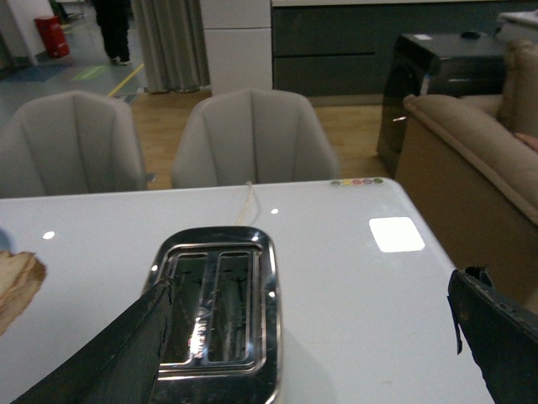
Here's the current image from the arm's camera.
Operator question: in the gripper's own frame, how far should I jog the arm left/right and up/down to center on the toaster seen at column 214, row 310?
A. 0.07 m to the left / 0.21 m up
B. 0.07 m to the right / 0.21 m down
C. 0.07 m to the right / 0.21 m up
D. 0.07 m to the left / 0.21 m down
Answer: D
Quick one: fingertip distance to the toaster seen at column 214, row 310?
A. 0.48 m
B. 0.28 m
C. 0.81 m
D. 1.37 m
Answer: B
